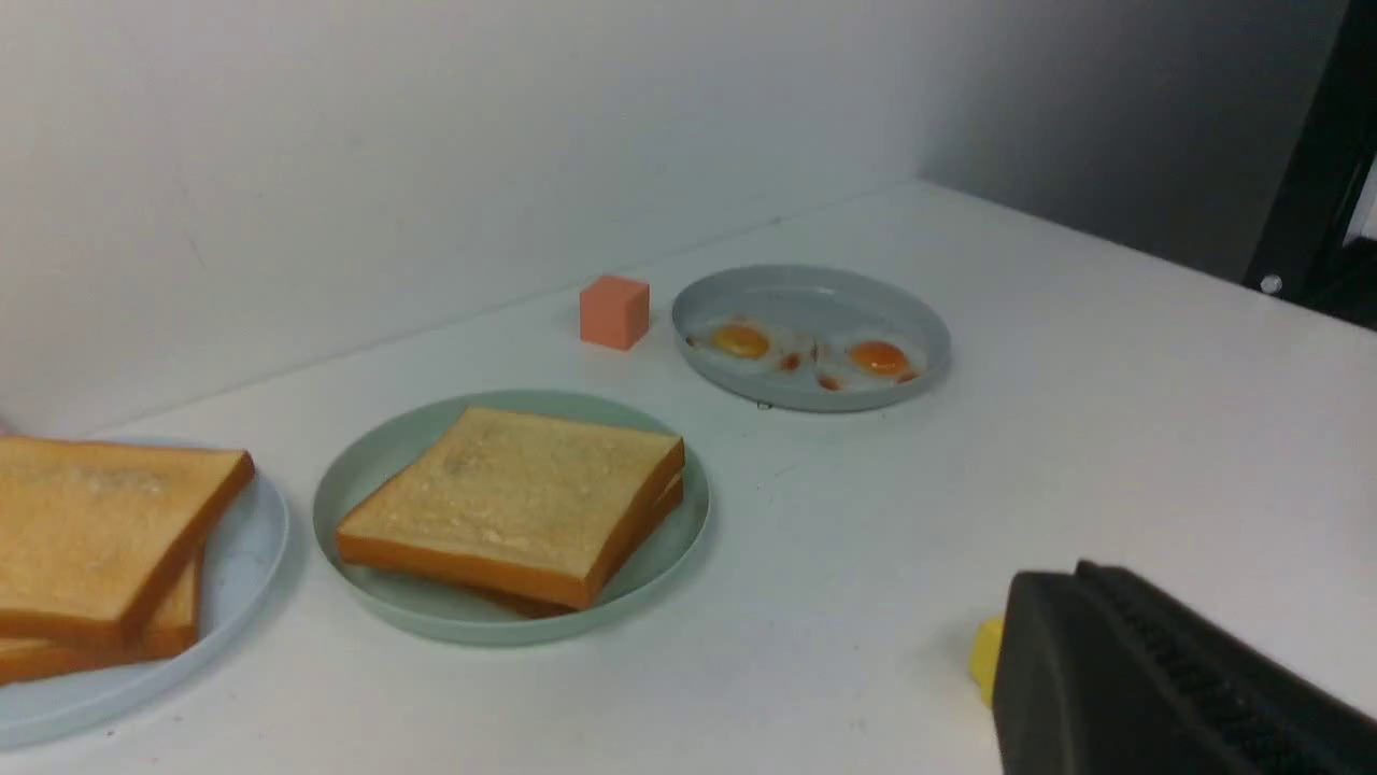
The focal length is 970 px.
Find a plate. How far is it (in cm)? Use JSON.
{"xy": [824, 303], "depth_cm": 70.9}
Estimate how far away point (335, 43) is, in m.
0.530
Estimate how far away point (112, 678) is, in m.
0.376
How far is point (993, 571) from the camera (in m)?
0.466
